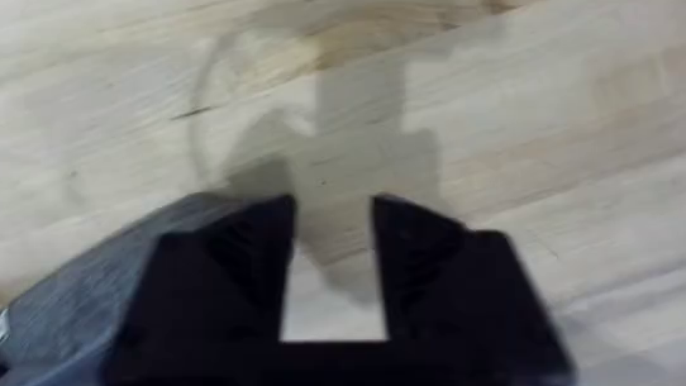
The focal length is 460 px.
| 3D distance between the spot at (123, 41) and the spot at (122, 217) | 0.12 m |
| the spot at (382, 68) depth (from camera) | 0.32 m |
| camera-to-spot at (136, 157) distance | 0.32 m |
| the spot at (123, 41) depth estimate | 0.30 m |
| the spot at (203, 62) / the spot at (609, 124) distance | 0.29 m |
